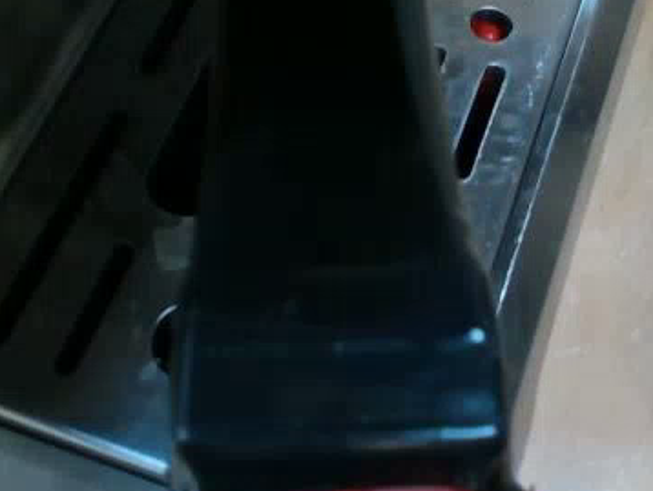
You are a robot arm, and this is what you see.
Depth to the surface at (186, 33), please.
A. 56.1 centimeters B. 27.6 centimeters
B. 27.6 centimeters
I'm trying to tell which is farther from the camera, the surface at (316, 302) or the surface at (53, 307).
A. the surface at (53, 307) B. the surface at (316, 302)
A. the surface at (53, 307)
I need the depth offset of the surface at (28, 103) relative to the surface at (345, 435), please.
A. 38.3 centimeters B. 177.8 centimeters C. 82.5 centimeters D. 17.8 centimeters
D. 17.8 centimeters
